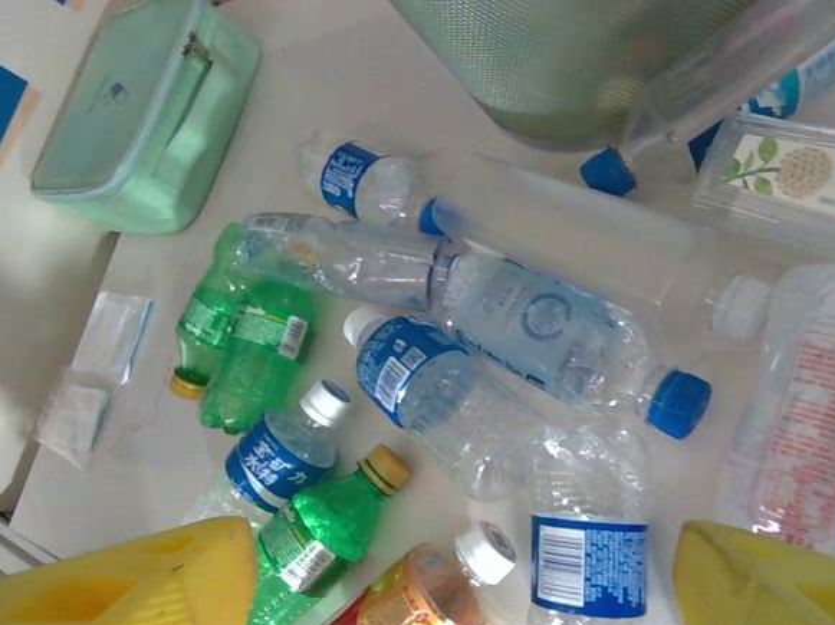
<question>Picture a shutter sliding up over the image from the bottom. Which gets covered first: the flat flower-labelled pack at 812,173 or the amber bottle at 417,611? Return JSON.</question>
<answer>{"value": "the amber bottle"}</answer>
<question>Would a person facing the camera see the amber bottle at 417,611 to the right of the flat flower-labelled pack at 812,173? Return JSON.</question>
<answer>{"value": "yes"}</answer>
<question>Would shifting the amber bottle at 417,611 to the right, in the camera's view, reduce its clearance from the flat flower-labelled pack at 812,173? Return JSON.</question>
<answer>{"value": "yes"}</answer>
